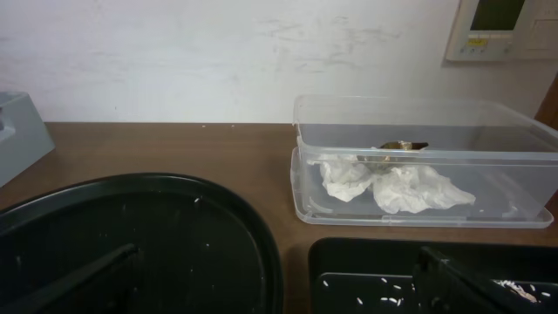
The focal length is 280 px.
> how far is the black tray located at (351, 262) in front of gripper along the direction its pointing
140 mm forward.
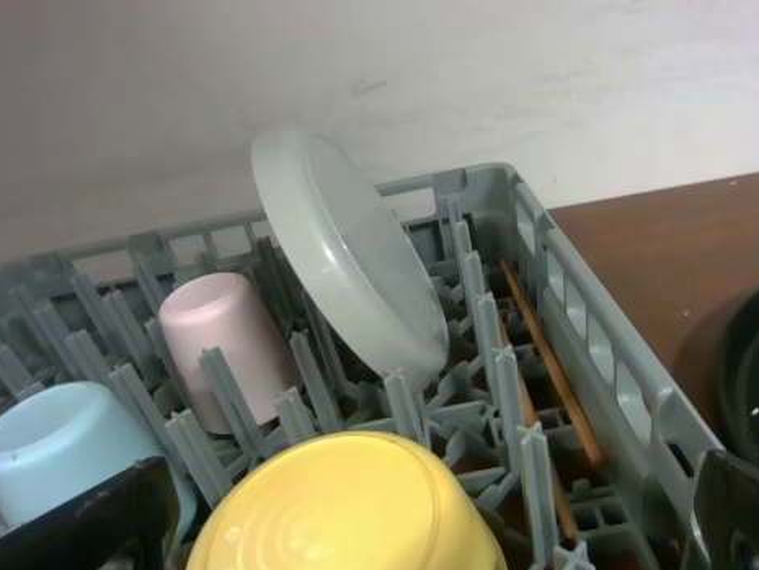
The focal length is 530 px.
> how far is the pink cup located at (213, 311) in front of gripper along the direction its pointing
197 mm forward.
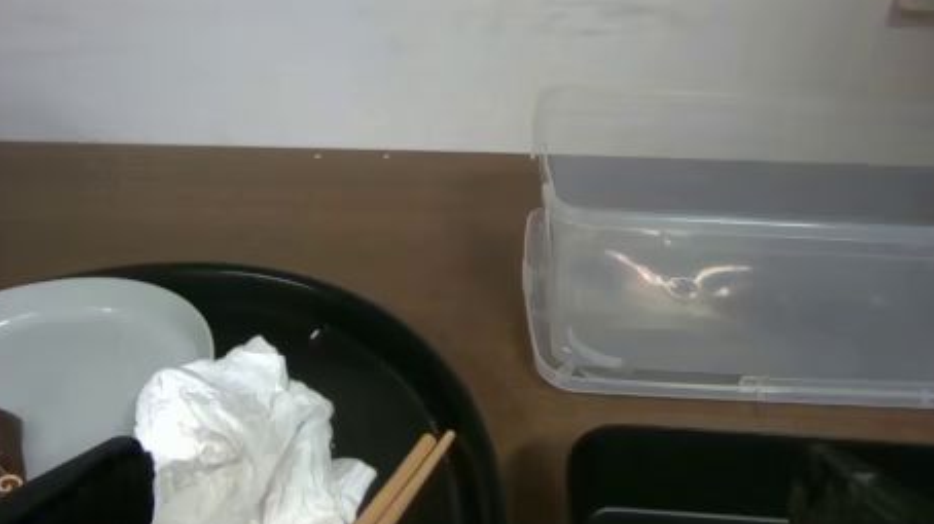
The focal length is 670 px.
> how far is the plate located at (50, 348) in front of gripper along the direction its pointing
228 mm forward.
